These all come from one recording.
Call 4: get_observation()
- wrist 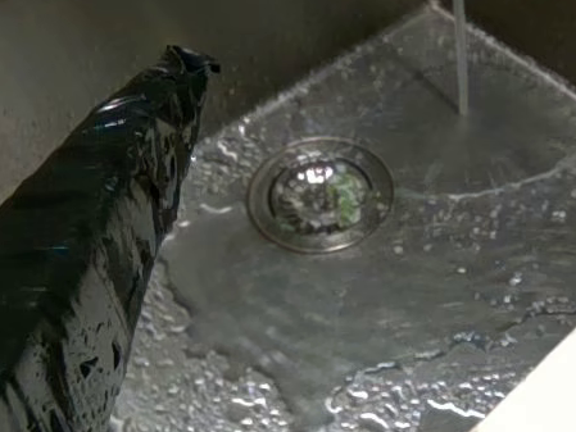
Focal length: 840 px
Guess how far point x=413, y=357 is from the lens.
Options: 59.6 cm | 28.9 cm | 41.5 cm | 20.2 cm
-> 59.6 cm
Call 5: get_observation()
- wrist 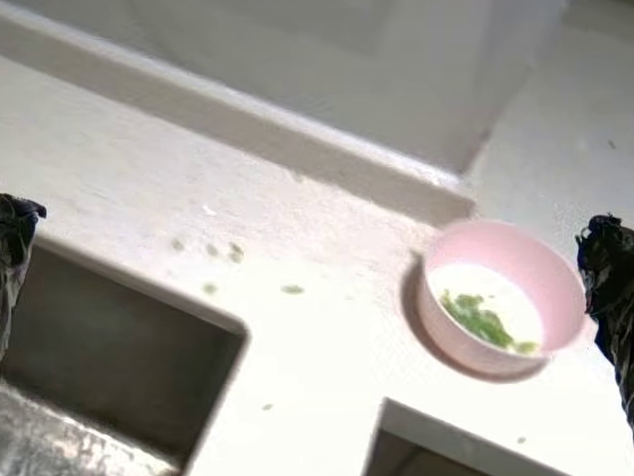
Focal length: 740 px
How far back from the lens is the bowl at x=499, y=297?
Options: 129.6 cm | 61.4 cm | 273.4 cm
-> 61.4 cm
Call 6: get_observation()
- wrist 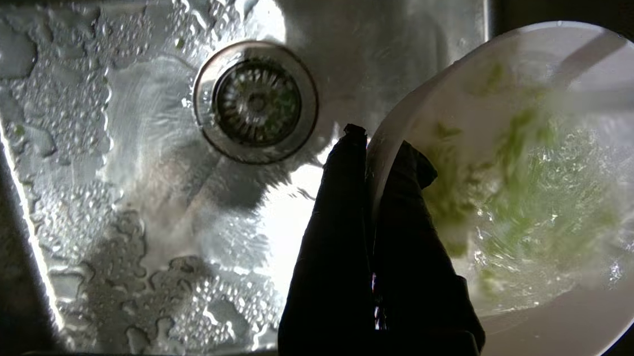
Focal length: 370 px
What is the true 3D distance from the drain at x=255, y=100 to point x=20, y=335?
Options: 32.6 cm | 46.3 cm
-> 32.6 cm
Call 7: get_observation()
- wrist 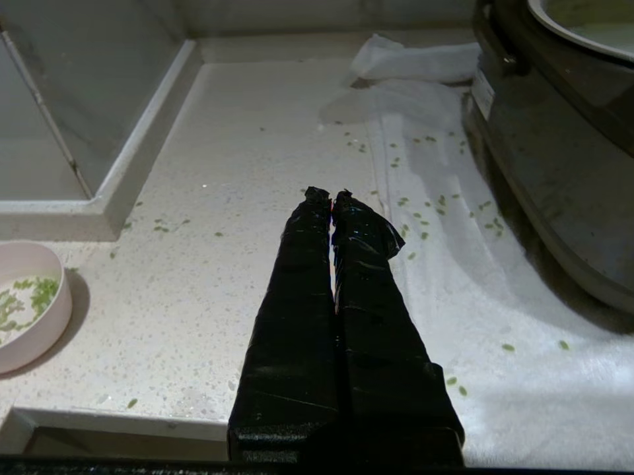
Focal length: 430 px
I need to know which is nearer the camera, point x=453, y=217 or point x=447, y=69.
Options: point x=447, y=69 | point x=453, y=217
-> point x=453, y=217
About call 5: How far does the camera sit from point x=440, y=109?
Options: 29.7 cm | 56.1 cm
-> 56.1 cm
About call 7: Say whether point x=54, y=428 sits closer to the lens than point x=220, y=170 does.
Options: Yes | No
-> Yes
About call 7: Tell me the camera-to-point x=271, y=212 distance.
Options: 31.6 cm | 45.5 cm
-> 45.5 cm
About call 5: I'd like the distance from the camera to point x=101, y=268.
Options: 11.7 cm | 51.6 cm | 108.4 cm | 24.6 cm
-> 51.6 cm
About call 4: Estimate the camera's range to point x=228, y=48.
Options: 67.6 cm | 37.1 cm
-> 67.6 cm
